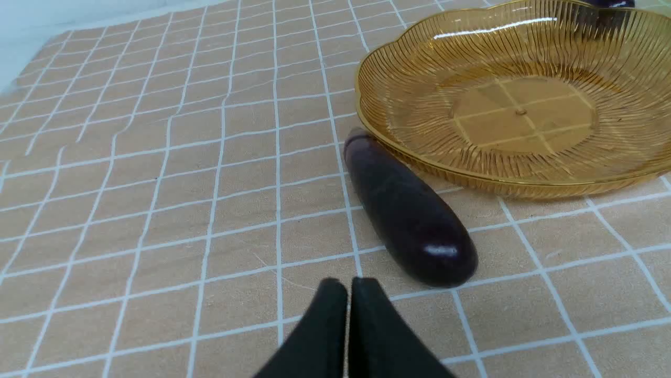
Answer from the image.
sensor-to-point <572, 172> distance: 30.9 cm
deeper object, point <185, 25> vs point <512, 247>: point <185, 25>
camera range to point <30, 151>: 44.2 cm
point <268, 98> distance to camera: 44.6 cm
